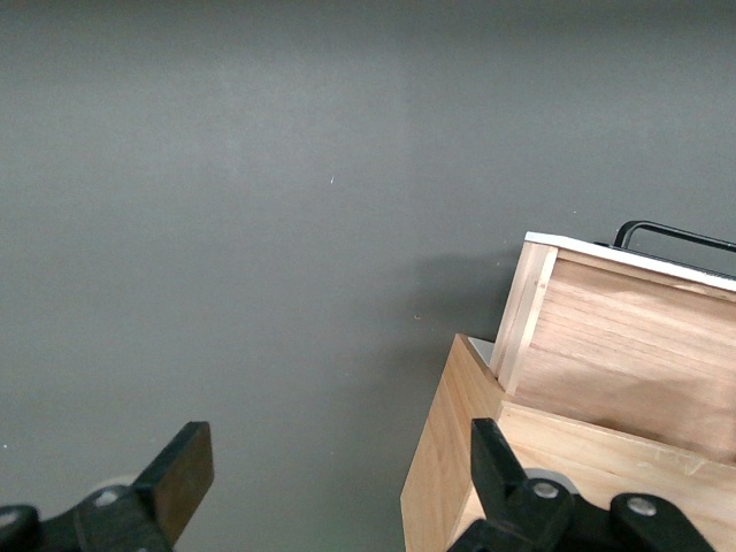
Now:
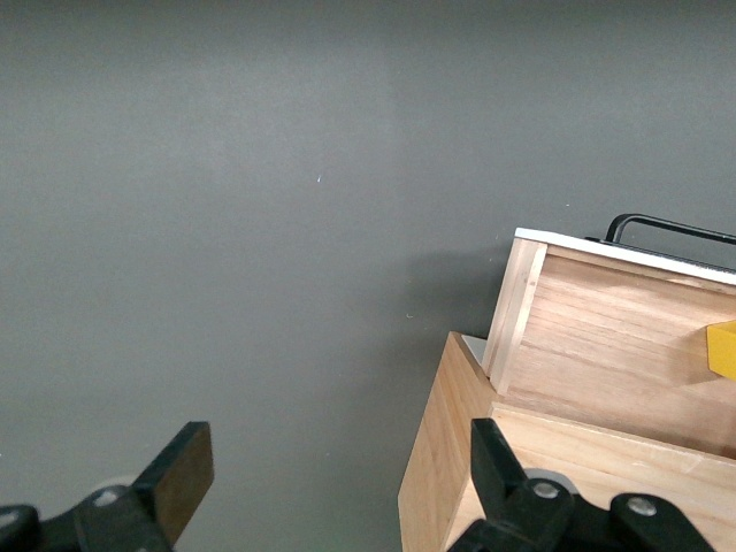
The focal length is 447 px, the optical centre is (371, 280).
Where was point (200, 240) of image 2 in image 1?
[213, 238]
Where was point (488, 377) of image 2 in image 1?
[496, 378]
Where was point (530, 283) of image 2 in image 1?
[540, 285]
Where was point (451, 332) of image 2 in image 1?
[457, 334]
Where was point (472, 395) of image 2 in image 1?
[479, 394]
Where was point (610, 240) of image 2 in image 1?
[618, 246]
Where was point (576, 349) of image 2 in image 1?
[582, 352]
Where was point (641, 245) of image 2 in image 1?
[648, 251]
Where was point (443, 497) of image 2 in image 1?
[449, 495]
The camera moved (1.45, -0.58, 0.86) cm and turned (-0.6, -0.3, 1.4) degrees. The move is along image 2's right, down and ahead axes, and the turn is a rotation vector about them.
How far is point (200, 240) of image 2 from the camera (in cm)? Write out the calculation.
Match in image 1: (213, 238)
Lens distortion: small
With the camera's turn undone = (213, 238) rotated by (0.6, 0.3, -1.4) degrees = (214, 237)
Parallax in x = 214 − 200 = 14 px
Pixels from centre = 214 − 371 = -157 px
Depth = (focal length × move right − pixels from centre × move ahead) / parallax = (447 × 1.45 − (-157) × 0.86) / 14 = (648.15 − (-135.02)) / 14 = 783.17 / 14 = 55.9 cm
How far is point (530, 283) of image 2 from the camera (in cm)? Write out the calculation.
Match in image 1: (540, 285)
Lens distortion: small
With the camera's turn undone = (540, 285) rotated by (0.6, 0.3, -1.4) degrees = (543, 276)
Parallax in x = 543 − 530 = 13 px
Pixels from centre = 543 − 371 = 172 px
Depth = (focal length × move right − pixels from centre × move ahead) / parallax = (447 × 1.45 − 172 × 0.86) / 13 = (648.15 − 147.92) / 13 = 500.23 / 13 = 38.5 cm
